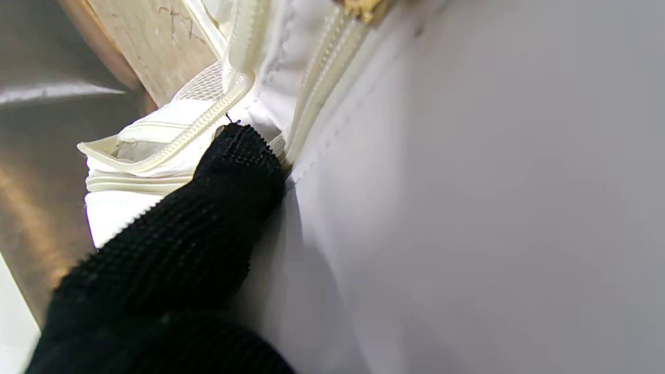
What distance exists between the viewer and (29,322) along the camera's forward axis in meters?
0.345

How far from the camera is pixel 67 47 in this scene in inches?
21.10

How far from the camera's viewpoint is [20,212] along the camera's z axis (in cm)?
39.0

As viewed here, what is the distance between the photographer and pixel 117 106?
0.518 meters

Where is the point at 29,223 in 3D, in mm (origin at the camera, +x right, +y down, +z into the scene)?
(-308, 37, 389)

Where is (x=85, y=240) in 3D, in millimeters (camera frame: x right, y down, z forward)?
(-262, 57, 401)

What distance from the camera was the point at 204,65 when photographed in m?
0.370

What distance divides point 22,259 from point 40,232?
31 millimetres

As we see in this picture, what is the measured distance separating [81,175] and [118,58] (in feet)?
0.718

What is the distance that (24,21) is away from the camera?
1.726 feet

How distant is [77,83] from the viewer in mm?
508

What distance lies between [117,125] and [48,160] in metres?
0.094

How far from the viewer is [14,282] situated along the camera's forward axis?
356mm

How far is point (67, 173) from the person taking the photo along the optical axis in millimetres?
435

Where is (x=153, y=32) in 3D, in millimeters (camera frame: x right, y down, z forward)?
(-206, -180, 439)
